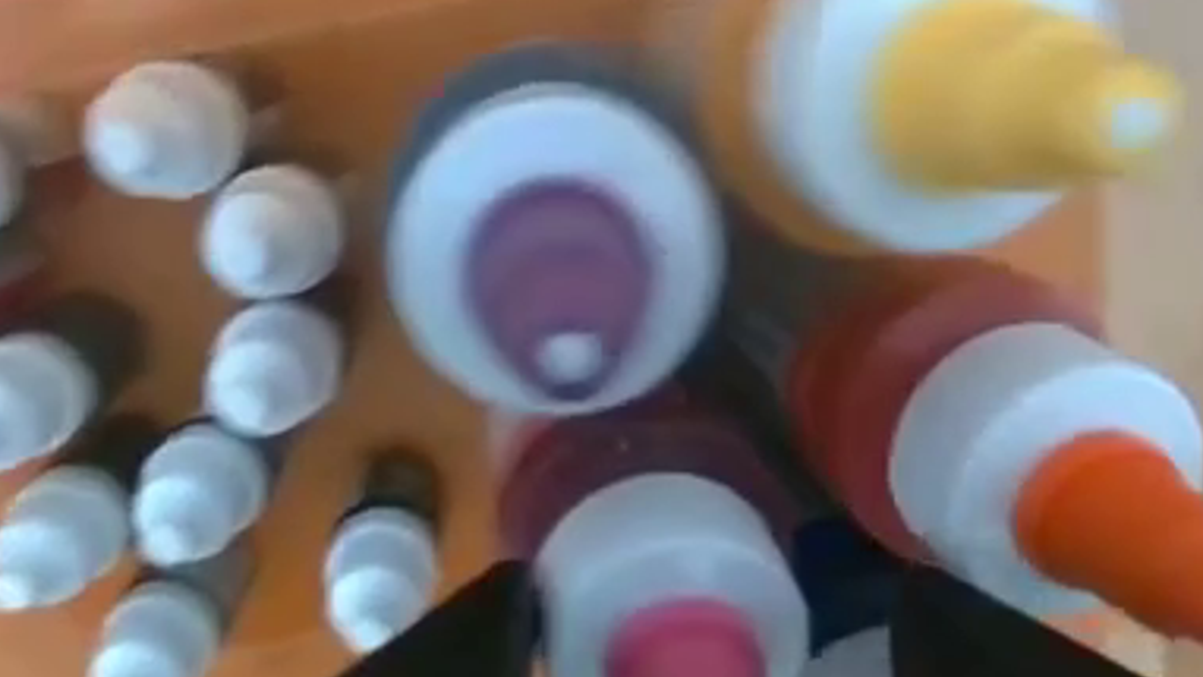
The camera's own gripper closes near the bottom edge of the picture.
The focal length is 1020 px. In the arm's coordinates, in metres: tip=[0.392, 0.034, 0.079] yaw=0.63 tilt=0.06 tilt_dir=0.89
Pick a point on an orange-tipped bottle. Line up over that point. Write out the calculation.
Orange-tipped bottle: pixel (1119, 533)
Where the gripper would land: (717, 645)
Offset right in the image ≈ 0.031 m
Offset up in the image ≈ 0.020 m
Image right, in the arm's axes = (cos(yaw), sin(yaw)) = (cos(0.63), sin(0.63)) = (0.808, 0.589)
Image up, in the arm's axes = (-sin(yaw), cos(yaw)) = (-0.589, 0.808)
Move = offset right · image right + offset up · image up = 0.031 · (0.808, 0.589) + 0.020 · (-0.589, 0.808) = (0.013, 0.034) m
Target = tip + move = (0.392, 0.034) + (0.013, 0.034) = (0.405, 0.068) m
Length of the move = √(0.013² + 0.034²) = 0.036 m
Already lined up (within 0.02 m)? 0.036 ≥ 0.02, so no
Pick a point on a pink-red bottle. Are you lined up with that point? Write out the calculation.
Pink-red bottle: pixel (644, 505)
Where the gripper would land: (717, 645)
Offset right in the image ≈ -0.008 m
Offset up in the image ≈ 0.016 m
Image right, in the arm's axes = (cos(yaw), sin(yaw)) = (cos(0.63), sin(0.63)) = (0.808, 0.589)
Image up, in the arm's axes = (-sin(yaw), cos(yaw)) = (-0.589, 0.808)
Move = offset right · image right + offset up · image up = -0.008 · (0.808, 0.589) + 0.016 · (-0.589, 0.808) = (-0.016, 0.008) m
Target = tip + move = (0.392, 0.034) + (-0.016, 0.008) = (0.376, 0.042) m
Length of the move = √((-0.016)² + 0.008²) = 0.018 m
Lined up (within 0.02 m)? 0.018 < 0.02, so yes
